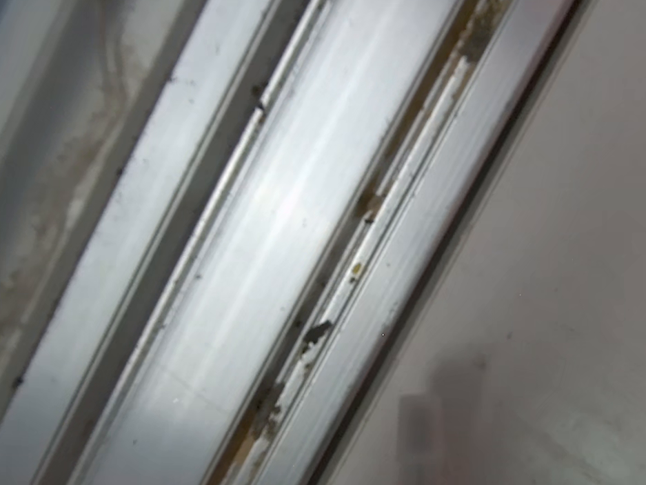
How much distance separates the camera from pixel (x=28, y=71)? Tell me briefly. Pixel (x=28, y=71) has a depth from the camera of 101 mm.
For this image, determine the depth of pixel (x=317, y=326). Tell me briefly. Looking through the camera, pixel (x=317, y=326) is about 100 mm away.
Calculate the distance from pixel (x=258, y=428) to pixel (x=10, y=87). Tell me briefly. The distance separating pixel (x=258, y=428) and pixel (x=10, y=87) is roughly 76 mm.
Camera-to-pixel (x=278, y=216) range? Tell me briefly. In camera coordinates, pixel (x=278, y=216) has a depth of 99 mm.
